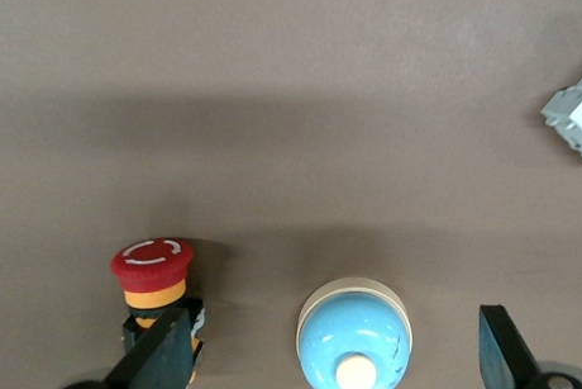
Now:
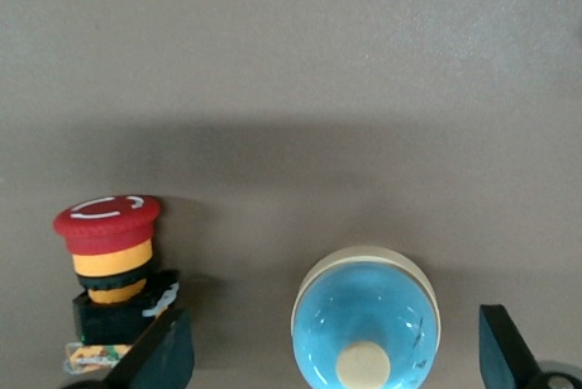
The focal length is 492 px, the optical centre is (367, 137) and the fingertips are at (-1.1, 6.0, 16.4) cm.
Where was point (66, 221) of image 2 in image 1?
[121, 264]
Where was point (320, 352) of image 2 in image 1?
[321, 361]
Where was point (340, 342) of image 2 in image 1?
[337, 354]
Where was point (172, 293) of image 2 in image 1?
[201, 316]
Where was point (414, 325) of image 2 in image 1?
[392, 339]
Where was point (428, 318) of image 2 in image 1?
[403, 334]
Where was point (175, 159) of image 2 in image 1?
[202, 209]
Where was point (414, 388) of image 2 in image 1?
[391, 388]
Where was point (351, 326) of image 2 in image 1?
[345, 341]
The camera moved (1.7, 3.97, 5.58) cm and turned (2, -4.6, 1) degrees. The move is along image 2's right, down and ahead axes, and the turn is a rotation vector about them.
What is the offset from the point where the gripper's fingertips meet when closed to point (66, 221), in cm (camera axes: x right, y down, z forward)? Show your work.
In image 1: (121, 264)
Lens distortion: small
Without the rotation = (121, 264) rotated by (-2, 4.6, -1) degrees = (169, 281)
Disparity in x = 169 - 66 = 103 px
Pixels from centre = 169 - 367 = -198 px
Depth = (focal length × move right - pixels from centre × move ahead) / disparity = (492 × 1.7 - (-198) × 5.58) / 103 = (836.4 - (-1104.84)) / 103 = 1941.24 / 103 = 18.8 cm
Right of the camera = (x - centre x) × depth / focal length = (66 - 367) × 18.8 / 492 = -11.5 cm
Down from the camera = (y - centre y) × depth / focal length = (221 - 137) × 18.8 / 492 = 3.2 cm
Offset = (right, down, depth) - fingertips = (-11.5, 3.2, 18.8) - (-1.1, 6.0, 16.4) = (-10.4, -2.8, 2.4) cm
If I closed now, would that point be between the fingertips? no
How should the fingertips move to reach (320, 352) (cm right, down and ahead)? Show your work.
In image 1: (321, 361)
Lens distortion: small
Without the rotation = (321, 361) rotated by (-2, 4.6, -1) degrees = (364, 382)
Disparity in x = 364 - 320 = 44 px
Pixels from centre = 364 - 367 = -3 px
Depth = (focal length × move right - pixels from centre × move ahead) / disparity = (492 × 1.7 - (-3) × 5.58) / 44 = (836.4 - (-16.74)) / 44 = 853.14 / 44 = 19.4 cm
Right of the camera = (x - centre x) × depth / focal length = (320 - 367) × 19.4 / 492 = -1.9 cm
Down from the camera = (y - centre y) × depth / focal length = (352 - 137) × 19.4 / 492 = 8.5 cm
Offset = (right, down, depth) - fingertips = (-1.9, 8.5, 19.4) - (-1.1, 6.0, 16.4) = (-0.8, 2.5, 3.0) cm
If I closed now, would that point be between the fingertips? no
